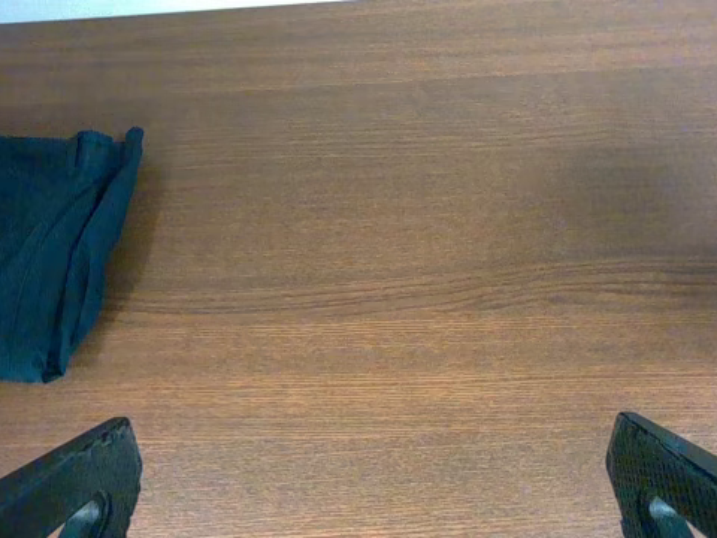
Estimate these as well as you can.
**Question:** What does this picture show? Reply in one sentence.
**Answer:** A dark blue-green piece of fabric lies at the left side of a brown wood-grain surface, with two dark gripper fingers visible at the bottom corners.

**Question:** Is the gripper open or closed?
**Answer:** Wide open

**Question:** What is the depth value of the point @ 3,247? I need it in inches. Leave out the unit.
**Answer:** 17.3

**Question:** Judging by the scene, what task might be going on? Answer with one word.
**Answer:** Folding

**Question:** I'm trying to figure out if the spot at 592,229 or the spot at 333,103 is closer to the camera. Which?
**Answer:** spot at 592,229

